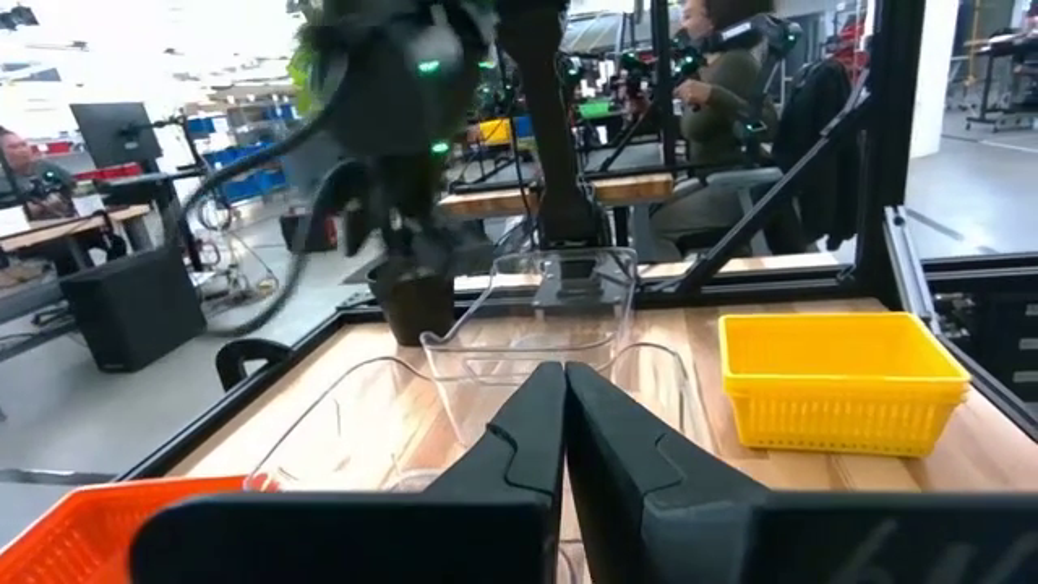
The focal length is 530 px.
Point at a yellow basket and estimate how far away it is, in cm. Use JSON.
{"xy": [845, 382], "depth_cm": 37.1}
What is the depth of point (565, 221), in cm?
67.7
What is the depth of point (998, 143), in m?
4.74
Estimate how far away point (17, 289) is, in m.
3.31
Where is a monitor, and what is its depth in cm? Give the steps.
Pixel: (117, 130)
Edges: (83, 136), (149, 126)
Apparent size = sqrt((149 - 83)^2 + (136 - 126)^2) = 67 px
Real size: about 47.3 cm
Depth = focal length * real size / apparent size = 530 * 47.3 / 67 = 374.2 cm
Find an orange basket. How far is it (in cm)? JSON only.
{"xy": [70, 550], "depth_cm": 37.3}
